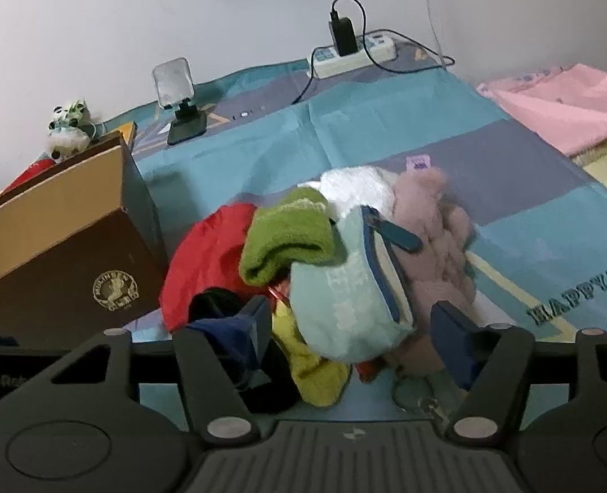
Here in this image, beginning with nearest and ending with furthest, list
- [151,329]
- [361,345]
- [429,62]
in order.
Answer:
[361,345]
[151,329]
[429,62]

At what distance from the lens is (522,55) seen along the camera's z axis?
81.7cm

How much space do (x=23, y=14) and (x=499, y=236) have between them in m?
0.872

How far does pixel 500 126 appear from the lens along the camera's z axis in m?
0.460

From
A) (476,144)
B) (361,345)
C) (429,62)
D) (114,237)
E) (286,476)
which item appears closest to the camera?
(286,476)

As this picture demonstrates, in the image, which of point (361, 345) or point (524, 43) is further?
point (524, 43)

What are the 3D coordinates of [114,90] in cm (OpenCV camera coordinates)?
(-38.4, -29.5, 73.2)

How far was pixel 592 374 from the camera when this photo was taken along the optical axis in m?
0.067

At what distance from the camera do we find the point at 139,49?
2.264ft

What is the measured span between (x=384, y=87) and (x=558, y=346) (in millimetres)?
588

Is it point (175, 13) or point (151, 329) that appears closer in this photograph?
point (151, 329)

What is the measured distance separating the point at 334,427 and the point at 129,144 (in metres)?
0.748

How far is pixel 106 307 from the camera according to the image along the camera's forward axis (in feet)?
1.146

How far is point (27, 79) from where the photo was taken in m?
0.665

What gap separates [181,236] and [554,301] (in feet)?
1.223

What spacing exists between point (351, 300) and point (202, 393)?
0.541ft

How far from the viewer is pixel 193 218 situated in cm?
47.3

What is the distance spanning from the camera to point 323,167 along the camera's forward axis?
1.584ft

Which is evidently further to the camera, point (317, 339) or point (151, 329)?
point (151, 329)

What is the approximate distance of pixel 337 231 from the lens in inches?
10.49

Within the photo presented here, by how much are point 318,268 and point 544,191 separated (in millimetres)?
252

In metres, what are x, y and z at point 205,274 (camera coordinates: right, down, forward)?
(-0.074, 0.022, 0.310)

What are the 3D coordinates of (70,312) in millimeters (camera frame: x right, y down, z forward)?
(-213, 64, 336)
